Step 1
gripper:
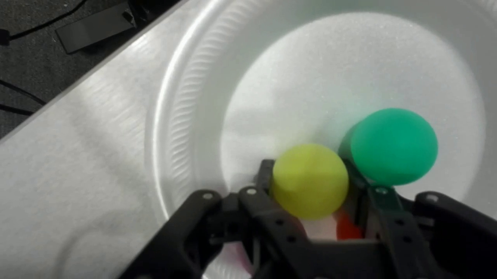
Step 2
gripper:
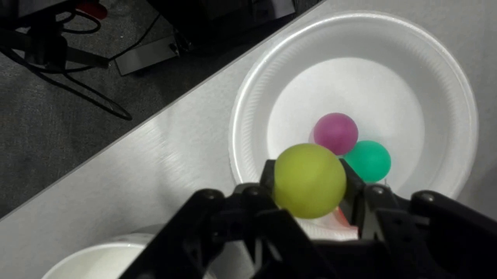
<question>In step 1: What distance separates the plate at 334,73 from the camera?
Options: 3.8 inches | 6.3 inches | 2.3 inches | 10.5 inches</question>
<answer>6.3 inches</answer>
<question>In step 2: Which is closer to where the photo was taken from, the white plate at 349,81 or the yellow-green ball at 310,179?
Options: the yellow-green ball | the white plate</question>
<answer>the yellow-green ball</answer>
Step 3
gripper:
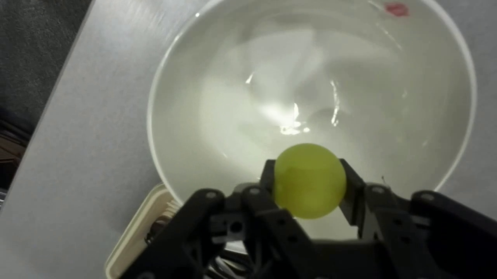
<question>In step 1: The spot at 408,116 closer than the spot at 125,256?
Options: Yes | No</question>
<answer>Yes</answer>
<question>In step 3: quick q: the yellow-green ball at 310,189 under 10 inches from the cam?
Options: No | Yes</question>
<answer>Yes</answer>
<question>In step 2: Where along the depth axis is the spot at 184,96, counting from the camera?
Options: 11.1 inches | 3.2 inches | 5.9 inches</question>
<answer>11.1 inches</answer>
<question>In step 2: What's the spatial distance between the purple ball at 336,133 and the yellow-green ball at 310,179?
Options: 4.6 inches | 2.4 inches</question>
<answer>4.6 inches</answer>
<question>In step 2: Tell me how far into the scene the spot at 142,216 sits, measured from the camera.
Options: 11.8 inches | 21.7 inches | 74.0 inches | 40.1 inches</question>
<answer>11.8 inches</answer>
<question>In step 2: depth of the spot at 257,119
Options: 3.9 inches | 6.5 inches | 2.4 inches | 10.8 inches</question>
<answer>10.8 inches</answer>
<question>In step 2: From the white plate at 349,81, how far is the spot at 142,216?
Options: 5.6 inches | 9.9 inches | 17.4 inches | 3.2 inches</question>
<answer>9.9 inches</answer>
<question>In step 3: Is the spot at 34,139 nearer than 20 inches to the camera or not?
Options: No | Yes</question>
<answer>Yes</answer>
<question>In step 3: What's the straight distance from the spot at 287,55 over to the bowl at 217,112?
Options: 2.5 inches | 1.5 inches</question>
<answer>2.5 inches</answer>
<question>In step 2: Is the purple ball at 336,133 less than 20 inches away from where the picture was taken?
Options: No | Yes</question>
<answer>Yes</answer>
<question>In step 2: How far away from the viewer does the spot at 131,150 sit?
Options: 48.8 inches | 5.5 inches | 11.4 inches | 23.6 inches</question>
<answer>11.4 inches</answer>
